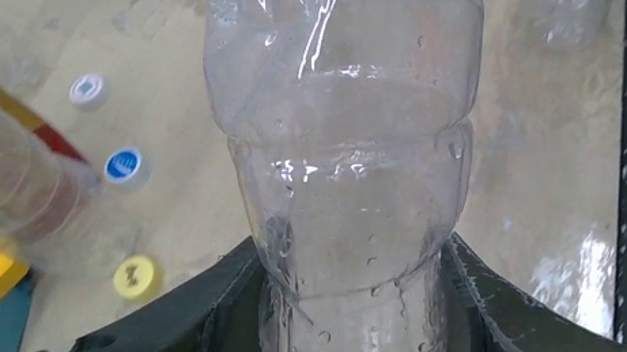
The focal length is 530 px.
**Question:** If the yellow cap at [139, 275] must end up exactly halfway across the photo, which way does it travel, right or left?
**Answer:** Right.

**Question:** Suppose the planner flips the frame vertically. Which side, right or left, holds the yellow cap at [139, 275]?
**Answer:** Left.

